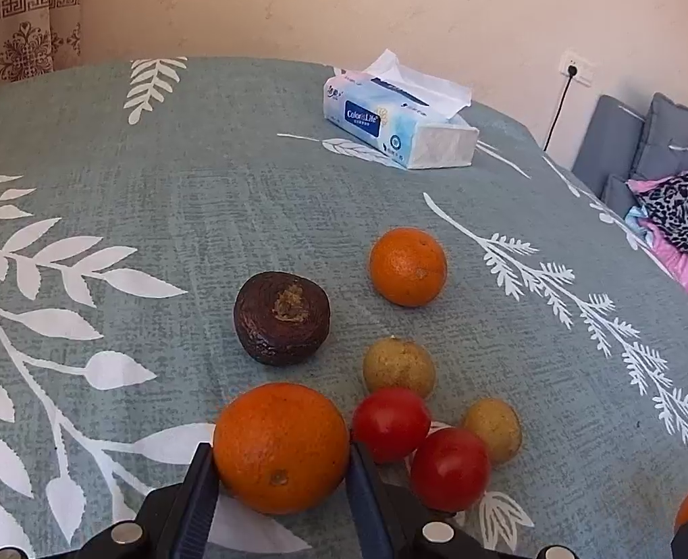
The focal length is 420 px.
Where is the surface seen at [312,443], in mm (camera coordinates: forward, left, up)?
(104, 8, -43)

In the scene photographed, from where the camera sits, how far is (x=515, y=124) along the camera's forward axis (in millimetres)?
555

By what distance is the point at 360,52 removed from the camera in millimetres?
1048

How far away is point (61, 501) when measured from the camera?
0.10 meters

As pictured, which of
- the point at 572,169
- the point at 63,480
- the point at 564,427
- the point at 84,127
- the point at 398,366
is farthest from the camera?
the point at 572,169

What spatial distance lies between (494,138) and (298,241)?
38.0cm

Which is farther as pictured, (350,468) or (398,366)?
(398,366)

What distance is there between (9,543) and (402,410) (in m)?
0.14

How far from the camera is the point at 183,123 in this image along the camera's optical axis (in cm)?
32.2

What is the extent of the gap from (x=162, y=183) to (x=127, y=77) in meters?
0.24

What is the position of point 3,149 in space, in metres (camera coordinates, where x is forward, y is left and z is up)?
(0.254, 0.278, 0.127)

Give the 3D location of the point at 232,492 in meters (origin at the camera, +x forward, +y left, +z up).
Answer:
(0.103, 0.030, -0.060)

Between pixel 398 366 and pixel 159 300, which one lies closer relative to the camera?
pixel 398 366

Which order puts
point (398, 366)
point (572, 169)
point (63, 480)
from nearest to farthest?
point (63, 480), point (398, 366), point (572, 169)

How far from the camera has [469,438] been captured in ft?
0.42

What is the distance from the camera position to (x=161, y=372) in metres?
0.14

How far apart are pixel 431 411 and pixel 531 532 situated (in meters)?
0.07

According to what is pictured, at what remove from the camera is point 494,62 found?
114.8 cm

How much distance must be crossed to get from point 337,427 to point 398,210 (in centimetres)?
19.1

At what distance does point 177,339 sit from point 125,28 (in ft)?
3.45

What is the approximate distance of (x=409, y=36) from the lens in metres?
1.05

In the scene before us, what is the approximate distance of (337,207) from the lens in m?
0.26
